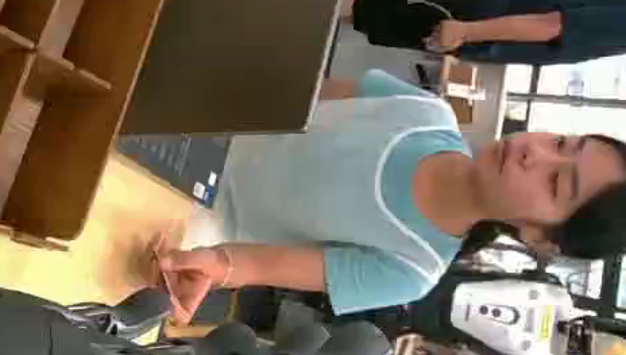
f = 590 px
Give the depth of point (111, 119) relative to the camera. Use inches. No need to be exact. Tell me briefly.
=> About 13 inches.
How far off is point (93, 155) from whoever took this picture, in inches? No need to be exact. Tell me briefly.
=> It's roughly 13 inches from the lens.
Could you check which is nearer to the camera, point (400, 165) or point (197, 107)? Tell me briefly.
=> Point (197, 107) is nearer the lens.
how far between point (111, 119) and point (197, 107)
Use inches. No need to be exact. Tell me briefly.
=> Approximately 4 inches.
How far away does point (329, 137) sit from the point where this was shot, in inches? No need to be exact. Tell me briefly.
=> I'd say 41 inches.
Say the depth of point (166, 38). Use inches. No need to be exact. Tell me briefly.
=> Looks like 19 inches.
What's the z-distance of point (186, 61) from the camera, in inches? No need to be exact. Tell me briefly.
=> I'd say 18 inches.
